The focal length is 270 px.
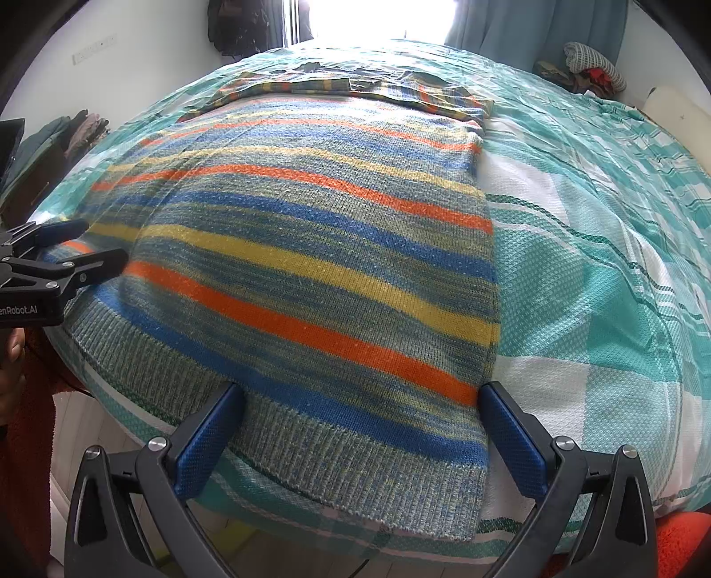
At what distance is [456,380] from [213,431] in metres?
0.09

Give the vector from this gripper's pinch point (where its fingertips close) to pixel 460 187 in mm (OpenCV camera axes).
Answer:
(57, -104, 9)

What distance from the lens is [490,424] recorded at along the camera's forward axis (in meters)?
0.09

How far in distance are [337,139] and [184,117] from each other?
28.6 centimetres

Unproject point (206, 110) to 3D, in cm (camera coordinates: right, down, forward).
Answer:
(-20.9, -27.1, 26.3)

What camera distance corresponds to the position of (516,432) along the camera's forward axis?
0.07 meters

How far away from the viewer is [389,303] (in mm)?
103

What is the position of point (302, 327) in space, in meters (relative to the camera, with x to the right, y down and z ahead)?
(-0.020, 0.007, 0.098)

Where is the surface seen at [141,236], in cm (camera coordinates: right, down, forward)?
(-12.5, -4.0, 11.8)

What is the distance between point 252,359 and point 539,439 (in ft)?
0.34

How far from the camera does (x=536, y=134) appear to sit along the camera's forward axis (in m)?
0.26

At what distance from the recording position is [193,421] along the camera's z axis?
7.3 centimetres

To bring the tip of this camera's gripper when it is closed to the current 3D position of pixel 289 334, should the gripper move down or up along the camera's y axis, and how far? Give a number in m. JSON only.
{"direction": "up", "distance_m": 0.026}

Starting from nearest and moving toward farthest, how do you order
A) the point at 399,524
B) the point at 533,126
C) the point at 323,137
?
the point at 399,524, the point at 323,137, the point at 533,126

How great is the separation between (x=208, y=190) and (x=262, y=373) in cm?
10.7

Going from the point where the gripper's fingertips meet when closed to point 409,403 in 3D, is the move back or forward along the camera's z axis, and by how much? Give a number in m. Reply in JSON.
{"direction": "back", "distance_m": 0.040}

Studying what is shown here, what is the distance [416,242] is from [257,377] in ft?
0.28

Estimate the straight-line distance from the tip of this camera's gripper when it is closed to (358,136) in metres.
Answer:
0.15

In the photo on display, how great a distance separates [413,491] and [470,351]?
0.187 ft

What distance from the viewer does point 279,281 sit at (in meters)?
0.10

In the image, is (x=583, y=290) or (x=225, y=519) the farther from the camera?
(x=583, y=290)

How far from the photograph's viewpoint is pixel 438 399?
92mm

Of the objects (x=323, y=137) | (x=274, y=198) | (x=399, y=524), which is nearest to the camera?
(x=399, y=524)

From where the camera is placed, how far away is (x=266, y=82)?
0.805ft

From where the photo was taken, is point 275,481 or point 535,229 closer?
point 275,481

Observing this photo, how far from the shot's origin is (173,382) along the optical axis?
91 mm
